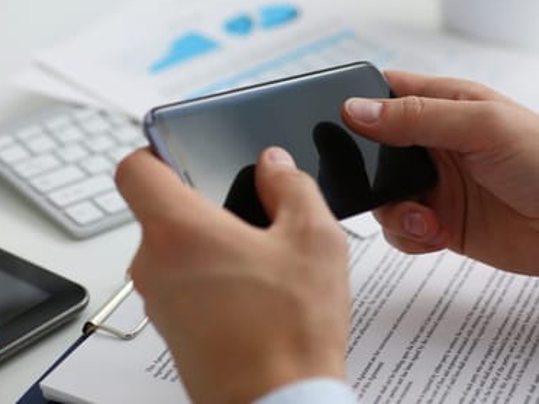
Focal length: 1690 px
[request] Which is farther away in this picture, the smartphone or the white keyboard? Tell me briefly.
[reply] The white keyboard.
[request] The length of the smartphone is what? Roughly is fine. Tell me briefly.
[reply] That's around 16cm.
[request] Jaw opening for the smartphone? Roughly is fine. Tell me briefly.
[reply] Best guess: 8cm.
